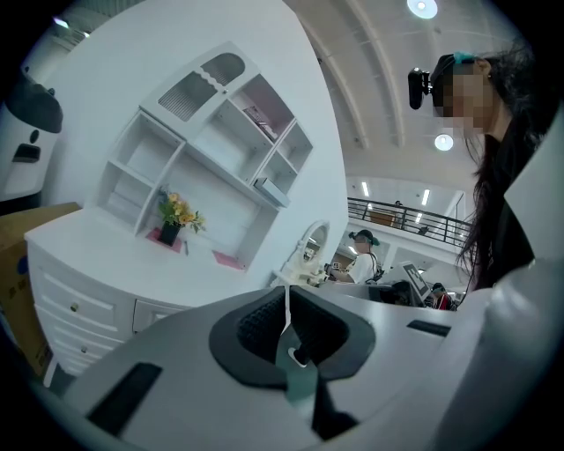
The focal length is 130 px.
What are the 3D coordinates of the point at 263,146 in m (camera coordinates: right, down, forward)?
(-0.144, -0.561, 0.877)

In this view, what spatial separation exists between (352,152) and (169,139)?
21.391 ft

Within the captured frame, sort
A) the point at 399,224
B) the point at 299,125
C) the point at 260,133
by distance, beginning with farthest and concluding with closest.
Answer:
the point at 399,224, the point at 299,125, the point at 260,133

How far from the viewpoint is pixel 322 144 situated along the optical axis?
60.32 inches

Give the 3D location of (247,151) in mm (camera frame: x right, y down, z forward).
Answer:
(-284, -575, 963)

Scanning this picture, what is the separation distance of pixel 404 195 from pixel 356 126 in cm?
333.7

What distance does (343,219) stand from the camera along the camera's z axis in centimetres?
239.0

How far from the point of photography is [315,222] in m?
1.777

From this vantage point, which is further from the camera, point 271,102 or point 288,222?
point 288,222

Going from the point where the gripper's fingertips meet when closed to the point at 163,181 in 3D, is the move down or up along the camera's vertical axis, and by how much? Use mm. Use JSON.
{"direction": "up", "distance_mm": 289}

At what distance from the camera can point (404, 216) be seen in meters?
3.261

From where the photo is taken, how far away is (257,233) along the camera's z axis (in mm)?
1043

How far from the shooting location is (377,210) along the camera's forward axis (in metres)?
4.006

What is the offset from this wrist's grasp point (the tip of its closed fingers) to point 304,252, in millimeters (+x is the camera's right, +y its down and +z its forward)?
(267, 308, 1560)

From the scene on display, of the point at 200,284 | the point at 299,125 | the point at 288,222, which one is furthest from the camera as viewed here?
the point at 288,222

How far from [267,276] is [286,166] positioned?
1149 mm

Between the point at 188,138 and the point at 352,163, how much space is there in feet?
20.423

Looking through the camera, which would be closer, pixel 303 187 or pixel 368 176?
pixel 303 187

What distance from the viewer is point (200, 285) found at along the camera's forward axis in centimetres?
51.0

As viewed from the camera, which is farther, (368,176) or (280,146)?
(368,176)

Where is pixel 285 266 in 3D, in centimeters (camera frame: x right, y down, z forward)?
(3.6, 50.9, 155.5)

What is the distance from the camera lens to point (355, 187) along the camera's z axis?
540.9 cm

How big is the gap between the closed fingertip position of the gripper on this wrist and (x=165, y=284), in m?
0.533

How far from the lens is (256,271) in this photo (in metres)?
1.322

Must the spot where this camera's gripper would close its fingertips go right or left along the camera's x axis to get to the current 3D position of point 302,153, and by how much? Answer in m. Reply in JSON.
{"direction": "right", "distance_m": 0.170}

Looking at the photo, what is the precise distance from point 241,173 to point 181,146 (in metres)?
0.486

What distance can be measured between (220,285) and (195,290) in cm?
16.4
